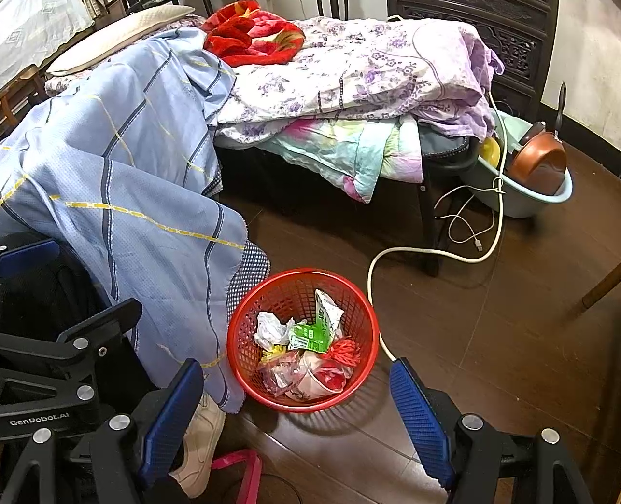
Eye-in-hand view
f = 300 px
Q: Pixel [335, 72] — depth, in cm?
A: ~40.0 centimeters
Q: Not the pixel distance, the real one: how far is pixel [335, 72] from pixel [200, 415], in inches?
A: ~23.8 inches
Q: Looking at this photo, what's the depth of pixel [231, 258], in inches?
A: ~15.2 inches
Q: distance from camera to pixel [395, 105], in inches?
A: ~15.2 inches
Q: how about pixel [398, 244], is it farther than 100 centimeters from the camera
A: No
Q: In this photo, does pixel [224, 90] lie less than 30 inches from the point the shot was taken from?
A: Yes
